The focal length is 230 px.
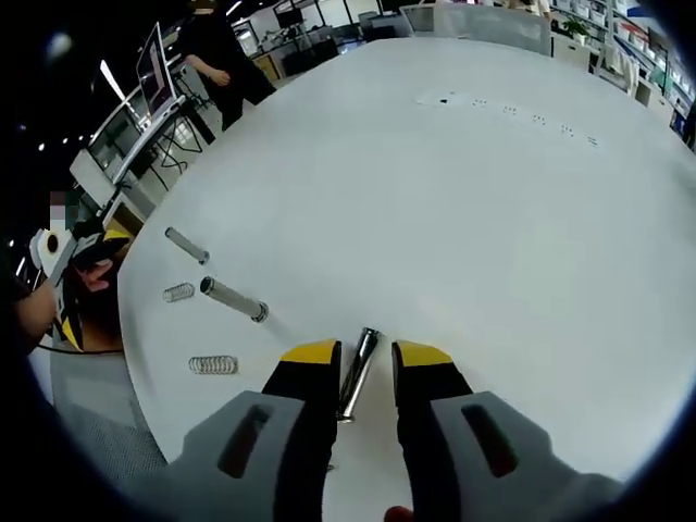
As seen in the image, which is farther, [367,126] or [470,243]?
[367,126]

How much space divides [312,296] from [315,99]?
421mm

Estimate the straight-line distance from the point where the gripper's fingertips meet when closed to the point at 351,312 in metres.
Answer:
0.029

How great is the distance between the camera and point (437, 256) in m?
0.145

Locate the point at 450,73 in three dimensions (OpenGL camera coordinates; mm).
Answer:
(198, 378, -352)

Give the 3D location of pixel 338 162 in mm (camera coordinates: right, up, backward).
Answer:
(-20, 94, -232)

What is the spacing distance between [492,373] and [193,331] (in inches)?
9.23

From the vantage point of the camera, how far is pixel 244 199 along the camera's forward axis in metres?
0.246

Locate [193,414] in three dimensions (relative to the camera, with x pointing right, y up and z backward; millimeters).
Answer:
(-138, -137, -118)

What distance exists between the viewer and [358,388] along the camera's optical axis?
0.364 ft

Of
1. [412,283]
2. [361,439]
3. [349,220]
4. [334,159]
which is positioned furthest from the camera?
[334,159]

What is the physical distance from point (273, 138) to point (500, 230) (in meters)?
0.345

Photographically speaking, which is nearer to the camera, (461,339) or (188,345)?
(461,339)

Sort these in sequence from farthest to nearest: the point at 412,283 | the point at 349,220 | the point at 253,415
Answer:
1. the point at 349,220
2. the point at 412,283
3. the point at 253,415

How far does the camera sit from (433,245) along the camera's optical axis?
150 mm

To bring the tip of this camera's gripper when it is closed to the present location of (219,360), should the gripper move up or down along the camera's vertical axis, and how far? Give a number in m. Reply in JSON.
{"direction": "down", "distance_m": 0.024}

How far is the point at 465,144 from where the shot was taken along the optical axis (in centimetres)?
20.2

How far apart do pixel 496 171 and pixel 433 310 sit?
0.464 ft

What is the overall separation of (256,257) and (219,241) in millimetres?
68

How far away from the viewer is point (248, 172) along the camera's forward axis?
0.929 ft

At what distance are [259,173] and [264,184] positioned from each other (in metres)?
0.036

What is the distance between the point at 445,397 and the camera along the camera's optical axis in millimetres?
63

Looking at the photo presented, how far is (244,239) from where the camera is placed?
205 millimetres

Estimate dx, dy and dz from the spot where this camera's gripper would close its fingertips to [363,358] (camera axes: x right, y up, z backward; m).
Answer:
(0.000, 0.002, 0.007)

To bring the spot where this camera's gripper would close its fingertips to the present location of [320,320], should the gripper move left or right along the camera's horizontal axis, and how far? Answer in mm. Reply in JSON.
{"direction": "left", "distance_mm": 28}

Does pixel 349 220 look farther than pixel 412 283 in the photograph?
Yes

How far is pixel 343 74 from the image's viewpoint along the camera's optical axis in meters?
0.483
